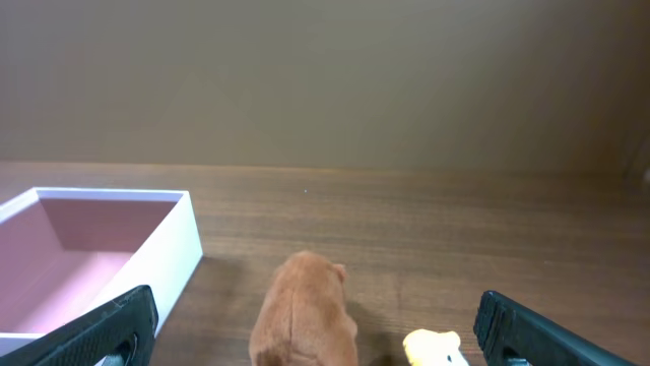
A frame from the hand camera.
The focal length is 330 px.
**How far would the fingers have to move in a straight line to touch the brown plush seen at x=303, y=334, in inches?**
5.7 inches

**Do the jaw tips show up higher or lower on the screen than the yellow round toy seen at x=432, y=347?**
higher

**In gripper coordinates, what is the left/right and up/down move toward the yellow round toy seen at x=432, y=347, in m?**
0.081 metres right; 0.141 metres down

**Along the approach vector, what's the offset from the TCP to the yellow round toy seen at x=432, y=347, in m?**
0.099 metres

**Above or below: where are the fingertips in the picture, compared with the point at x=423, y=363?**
above

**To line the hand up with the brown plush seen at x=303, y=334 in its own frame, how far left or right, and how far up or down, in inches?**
0.5 inches left; 4.5 inches down

